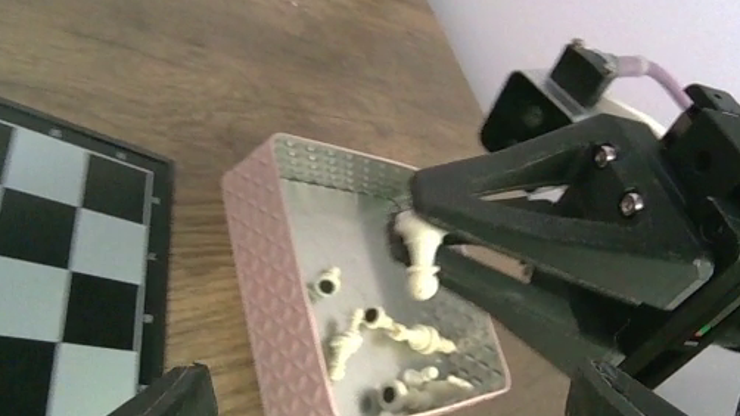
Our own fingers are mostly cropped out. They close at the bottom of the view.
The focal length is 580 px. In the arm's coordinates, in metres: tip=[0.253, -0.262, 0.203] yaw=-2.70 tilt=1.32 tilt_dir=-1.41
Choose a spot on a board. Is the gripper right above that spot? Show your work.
Board: pixel (40, 216)
Spot straight below the gripper: below the image
Offset right in the image ~ -0.036 m
Offset up in the image ~ 0.122 m
Image right, in the arm's axes = (cos(yaw), sin(yaw)) = (cos(-2.70), sin(-2.70)) = (-0.904, -0.427)
Image up, in the arm's axes = (-sin(yaw), cos(yaw)) = (0.427, -0.904)
Move = offset right * image right + offset up * image up = -0.036 * (-0.904, -0.427) + 0.122 * (0.427, -0.904) = (0.085, -0.095) m
New position = tip + move = (0.253, -0.262) + (0.085, -0.095) = (0.338, -0.357) m
Distance to move = sqrt(0.085**2 + (-0.095)**2) = 0.127 m
Lined up (within 0.02 m)? 0.127 >= 0.02, so no
